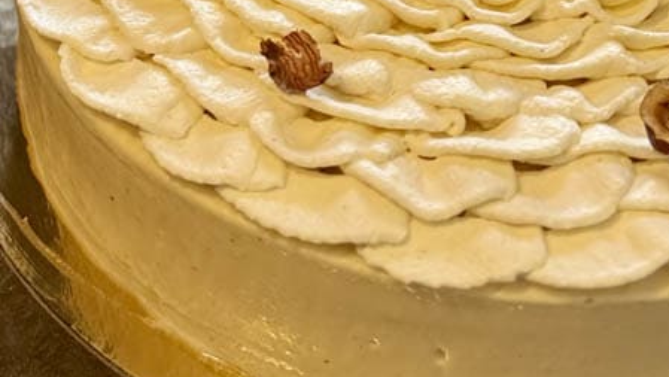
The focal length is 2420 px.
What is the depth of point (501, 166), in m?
0.465
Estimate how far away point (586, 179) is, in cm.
46.4
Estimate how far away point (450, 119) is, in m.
0.471
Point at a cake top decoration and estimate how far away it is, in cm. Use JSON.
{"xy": [295, 61], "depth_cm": 47.1}
